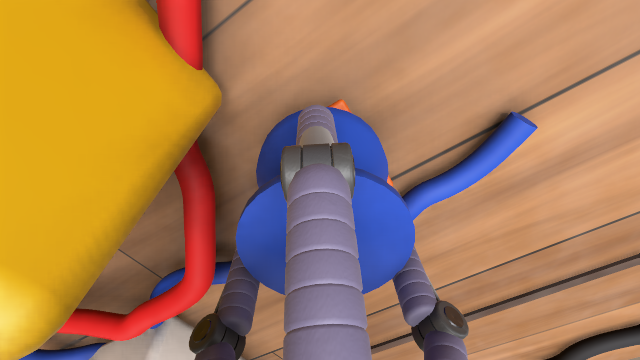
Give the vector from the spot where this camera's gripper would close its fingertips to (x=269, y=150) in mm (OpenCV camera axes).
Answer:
(-24, -29, 9)

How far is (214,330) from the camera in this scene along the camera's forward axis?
4.12 inches

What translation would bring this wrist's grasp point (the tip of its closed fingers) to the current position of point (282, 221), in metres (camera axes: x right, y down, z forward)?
(-0.014, 0.000, -0.024)

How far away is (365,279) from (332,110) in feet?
0.256

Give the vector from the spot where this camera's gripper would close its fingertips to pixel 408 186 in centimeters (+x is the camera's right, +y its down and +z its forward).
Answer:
(5.9, -1.1, 7.2)

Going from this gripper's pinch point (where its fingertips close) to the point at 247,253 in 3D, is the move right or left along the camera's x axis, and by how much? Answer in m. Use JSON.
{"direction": "left", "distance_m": 0.029}

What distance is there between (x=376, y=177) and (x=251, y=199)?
4.4 centimetres

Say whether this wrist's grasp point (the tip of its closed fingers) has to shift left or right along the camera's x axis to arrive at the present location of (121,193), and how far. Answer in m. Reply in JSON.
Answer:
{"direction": "left", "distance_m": 0.051}

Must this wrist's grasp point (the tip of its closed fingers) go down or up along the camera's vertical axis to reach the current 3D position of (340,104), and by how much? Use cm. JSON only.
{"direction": "up", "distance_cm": 5.7}

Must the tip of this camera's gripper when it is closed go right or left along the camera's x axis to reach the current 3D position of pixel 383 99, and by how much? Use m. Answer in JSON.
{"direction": "right", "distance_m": 0.035}

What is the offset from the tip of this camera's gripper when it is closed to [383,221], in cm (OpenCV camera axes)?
(2.2, 0.0, -2.3)

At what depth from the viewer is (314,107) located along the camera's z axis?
110 millimetres

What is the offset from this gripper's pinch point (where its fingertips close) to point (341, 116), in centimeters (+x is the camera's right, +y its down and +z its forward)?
(0.9, -4.5, 0.8)

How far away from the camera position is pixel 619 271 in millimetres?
260

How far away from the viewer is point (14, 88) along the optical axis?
0.217ft

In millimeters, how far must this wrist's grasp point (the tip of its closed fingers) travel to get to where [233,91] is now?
87

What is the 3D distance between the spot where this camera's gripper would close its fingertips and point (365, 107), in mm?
74

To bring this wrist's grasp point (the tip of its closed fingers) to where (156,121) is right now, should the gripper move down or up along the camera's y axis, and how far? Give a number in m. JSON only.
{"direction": "up", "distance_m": 0.035}

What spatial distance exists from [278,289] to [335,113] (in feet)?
0.271

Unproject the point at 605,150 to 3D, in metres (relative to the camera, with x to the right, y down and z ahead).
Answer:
(0.182, -0.019, 0.192)
